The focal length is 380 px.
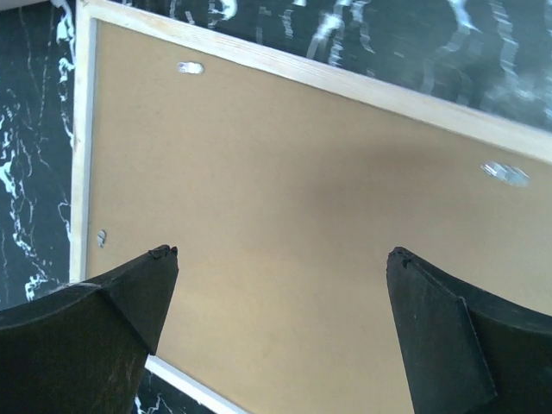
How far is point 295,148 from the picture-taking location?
0.28m

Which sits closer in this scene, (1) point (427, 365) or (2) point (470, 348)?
(2) point (470, 348)

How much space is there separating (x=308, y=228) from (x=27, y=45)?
327 mm

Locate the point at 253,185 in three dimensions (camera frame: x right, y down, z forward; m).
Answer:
(-0.018, -0.017, 0.300)

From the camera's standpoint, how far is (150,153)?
33.2 cm

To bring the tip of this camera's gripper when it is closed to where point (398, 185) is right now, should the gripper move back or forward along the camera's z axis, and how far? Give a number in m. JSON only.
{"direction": "forward", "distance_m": 0.101}

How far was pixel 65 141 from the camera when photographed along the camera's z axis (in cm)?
38.7

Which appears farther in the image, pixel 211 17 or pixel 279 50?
pixel 211 17

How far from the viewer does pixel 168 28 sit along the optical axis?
11.40 inches

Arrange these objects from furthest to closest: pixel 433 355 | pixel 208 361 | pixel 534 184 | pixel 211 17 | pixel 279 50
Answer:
pixel 208 361 > pixel 211 17 > pixel 279 50 > pixel 534 184 > pixel 433 355

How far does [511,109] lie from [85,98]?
0.34 metres

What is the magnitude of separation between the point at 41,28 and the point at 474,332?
429 mm

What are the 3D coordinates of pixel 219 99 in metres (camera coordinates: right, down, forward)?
(-0.043, -0.082, 0.290)

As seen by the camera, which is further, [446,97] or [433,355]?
[446,97]

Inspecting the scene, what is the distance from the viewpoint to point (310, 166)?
0.28 metres

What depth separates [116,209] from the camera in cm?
36.7

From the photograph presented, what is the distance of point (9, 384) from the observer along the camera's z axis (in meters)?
0.07

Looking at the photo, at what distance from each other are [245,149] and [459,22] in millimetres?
166

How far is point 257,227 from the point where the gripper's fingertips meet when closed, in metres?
0.16

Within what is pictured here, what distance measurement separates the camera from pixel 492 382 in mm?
68

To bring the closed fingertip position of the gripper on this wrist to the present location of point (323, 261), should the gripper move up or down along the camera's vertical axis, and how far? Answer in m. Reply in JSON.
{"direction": "down", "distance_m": 0.024}

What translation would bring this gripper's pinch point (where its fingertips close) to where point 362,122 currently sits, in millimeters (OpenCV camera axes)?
(57, -76, 100)

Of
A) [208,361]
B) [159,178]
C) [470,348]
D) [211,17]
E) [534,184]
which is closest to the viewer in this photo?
[470,348]

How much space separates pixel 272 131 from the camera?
0.915ft

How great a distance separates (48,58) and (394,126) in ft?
1.08

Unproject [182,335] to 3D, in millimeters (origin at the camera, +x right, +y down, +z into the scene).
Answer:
(-92, 128, 374)

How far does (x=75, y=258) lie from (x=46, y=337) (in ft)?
1.24
